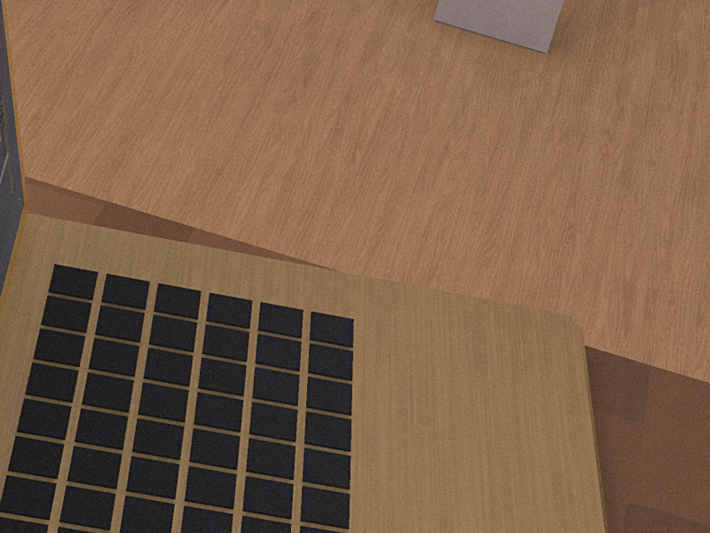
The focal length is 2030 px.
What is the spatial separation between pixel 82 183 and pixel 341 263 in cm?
26.8

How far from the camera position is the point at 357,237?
203.4cm

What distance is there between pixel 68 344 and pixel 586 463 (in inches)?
7.29

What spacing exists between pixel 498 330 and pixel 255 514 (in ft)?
0.492

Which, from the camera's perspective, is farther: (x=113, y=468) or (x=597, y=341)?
(x=597, y=341)

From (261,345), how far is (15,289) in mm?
89

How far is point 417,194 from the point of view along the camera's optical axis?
212.0 centimetres

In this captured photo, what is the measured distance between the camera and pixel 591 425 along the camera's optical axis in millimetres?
730

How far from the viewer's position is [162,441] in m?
0.672

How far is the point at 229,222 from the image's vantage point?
6.583ft

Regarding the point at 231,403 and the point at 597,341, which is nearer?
the point at 231,403

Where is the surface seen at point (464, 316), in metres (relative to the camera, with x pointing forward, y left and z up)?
(0.766, -0.041, -0.019)

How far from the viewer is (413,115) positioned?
2246 millimetres

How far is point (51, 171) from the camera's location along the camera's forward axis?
2.010 metres

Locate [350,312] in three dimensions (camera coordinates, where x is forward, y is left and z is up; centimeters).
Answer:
(75.3, 0.2, -1.7)

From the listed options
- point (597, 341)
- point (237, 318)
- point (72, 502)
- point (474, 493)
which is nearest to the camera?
point (72, 502)

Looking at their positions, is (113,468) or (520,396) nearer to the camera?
(113,468)

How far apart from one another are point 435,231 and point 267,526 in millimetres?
1432

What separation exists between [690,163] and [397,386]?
1622 millimetres

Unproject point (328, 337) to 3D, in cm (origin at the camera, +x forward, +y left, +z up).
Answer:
(73.6, 0.9, -2.6)

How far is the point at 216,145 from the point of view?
2112mm

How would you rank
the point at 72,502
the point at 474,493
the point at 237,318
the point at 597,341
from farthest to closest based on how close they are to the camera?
the point at 597,341 > the point at 237,318 > the point at 474,493 > the point at 72,502

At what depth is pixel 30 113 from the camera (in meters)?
2.084
